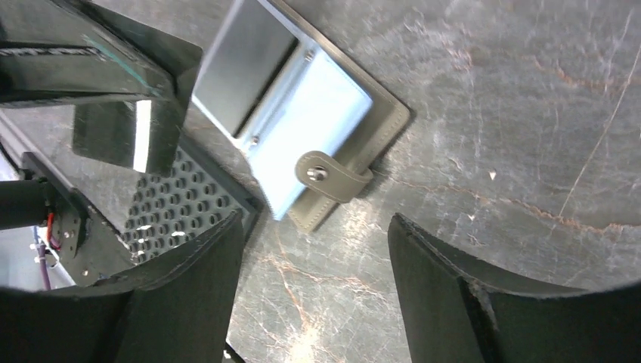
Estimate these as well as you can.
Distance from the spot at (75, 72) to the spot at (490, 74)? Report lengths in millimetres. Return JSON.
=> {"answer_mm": 200}
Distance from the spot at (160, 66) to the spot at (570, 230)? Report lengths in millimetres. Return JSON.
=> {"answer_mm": 211}
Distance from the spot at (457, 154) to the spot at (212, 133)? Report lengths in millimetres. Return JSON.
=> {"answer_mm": 192}
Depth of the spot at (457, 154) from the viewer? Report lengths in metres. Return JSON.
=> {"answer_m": 0.171}
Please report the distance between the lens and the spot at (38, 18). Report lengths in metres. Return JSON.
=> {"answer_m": 0.139}
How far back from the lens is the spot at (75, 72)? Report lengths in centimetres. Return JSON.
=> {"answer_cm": 15.3}
